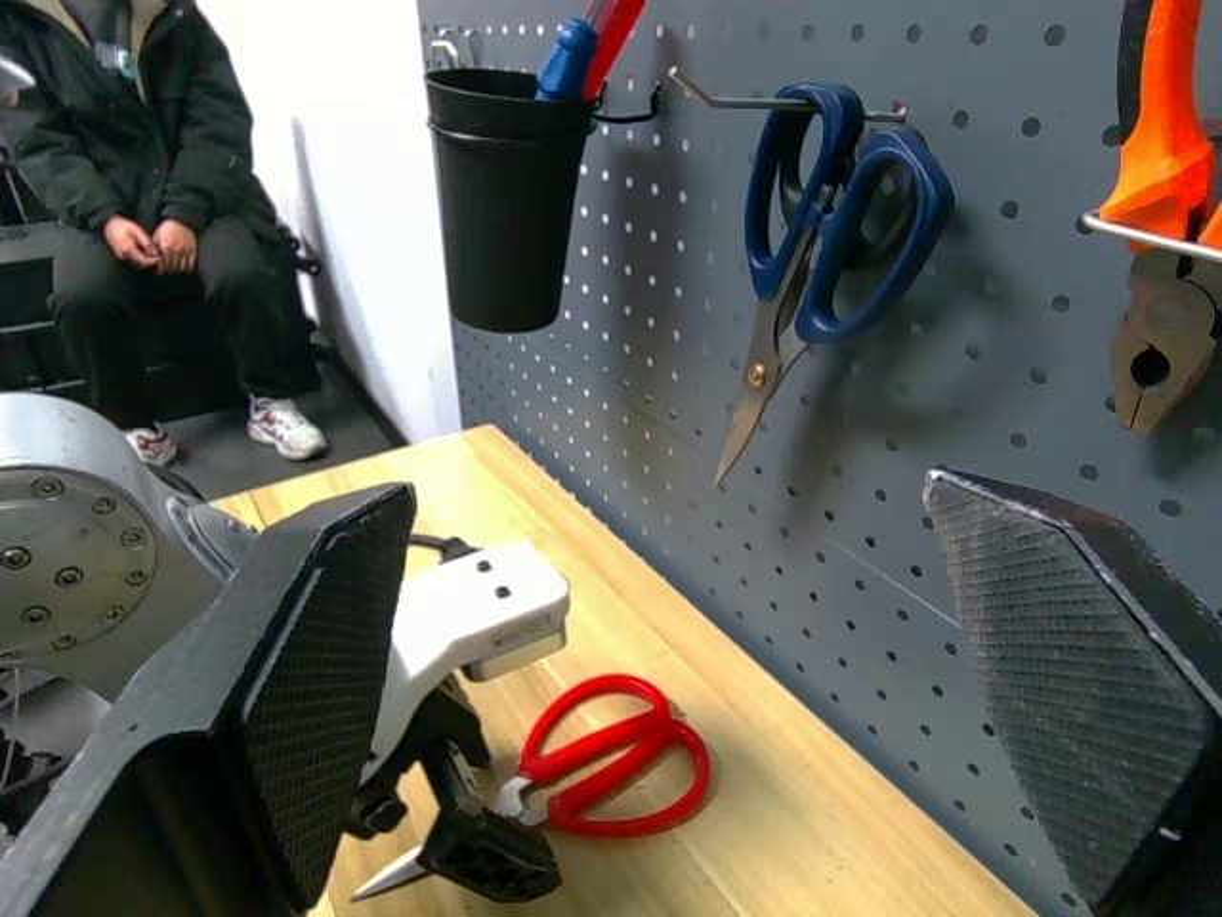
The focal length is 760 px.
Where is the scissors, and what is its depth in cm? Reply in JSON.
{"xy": [646, 734], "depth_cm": 38.8}
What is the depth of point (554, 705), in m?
0.406
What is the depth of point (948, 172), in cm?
26.1
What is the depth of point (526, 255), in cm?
38.1
